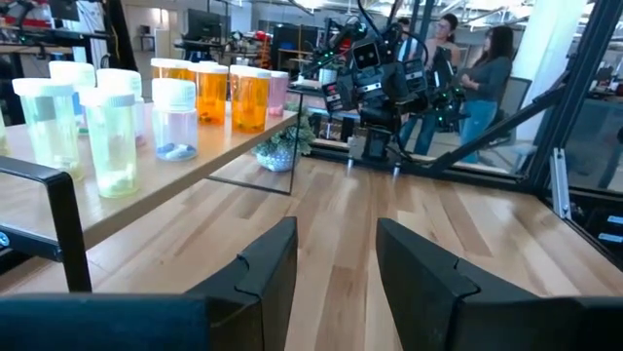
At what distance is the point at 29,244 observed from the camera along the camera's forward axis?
159mm

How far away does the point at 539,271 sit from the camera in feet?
1.401

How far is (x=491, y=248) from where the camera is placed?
470mm

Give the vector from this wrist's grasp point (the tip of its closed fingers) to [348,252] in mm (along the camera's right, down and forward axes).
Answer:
(36, 80, 313)

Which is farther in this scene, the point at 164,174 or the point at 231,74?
the point at 231,74

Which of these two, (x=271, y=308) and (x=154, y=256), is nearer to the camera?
(x=271, y=308)

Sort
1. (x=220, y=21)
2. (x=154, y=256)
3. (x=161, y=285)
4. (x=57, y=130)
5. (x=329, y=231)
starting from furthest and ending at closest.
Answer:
(x=220, y=21) → (x=329, y=231) → (x=154, y=256) → (x=161, y=285) → (x=57, y=130)

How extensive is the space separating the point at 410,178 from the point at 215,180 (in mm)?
420

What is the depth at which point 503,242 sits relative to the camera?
493 millimetres

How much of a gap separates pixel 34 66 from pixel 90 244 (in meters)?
4.225

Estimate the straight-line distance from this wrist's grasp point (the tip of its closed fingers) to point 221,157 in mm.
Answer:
207

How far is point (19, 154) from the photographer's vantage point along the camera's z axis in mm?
235

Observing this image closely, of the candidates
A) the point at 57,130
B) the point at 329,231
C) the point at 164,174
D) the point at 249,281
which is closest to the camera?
the point at 249,281

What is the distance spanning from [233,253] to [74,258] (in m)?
0.242

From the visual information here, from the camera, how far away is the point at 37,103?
0.594ft

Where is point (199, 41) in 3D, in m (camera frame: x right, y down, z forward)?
(-1.938, -2.313, 5.305)

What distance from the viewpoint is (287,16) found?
488.3cm

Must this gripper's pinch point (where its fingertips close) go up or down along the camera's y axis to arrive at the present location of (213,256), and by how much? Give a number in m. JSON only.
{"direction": "down", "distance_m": 0.076}

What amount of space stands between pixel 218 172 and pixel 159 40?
595.3 centimetres

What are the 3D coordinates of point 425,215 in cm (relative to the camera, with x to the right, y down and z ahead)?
(19.5, 6.5, 54.6)

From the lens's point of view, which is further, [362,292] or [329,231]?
[329,231]

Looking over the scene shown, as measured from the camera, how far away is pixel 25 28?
307.9 centimetres

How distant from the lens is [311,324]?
0.303m

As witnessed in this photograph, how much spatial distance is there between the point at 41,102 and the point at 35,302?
0.203 meters

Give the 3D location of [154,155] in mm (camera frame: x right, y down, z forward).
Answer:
(-135, -19, 266)

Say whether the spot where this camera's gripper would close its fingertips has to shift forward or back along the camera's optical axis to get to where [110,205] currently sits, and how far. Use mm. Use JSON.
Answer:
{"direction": "forward", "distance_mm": 74}

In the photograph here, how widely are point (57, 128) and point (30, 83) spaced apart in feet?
0.089
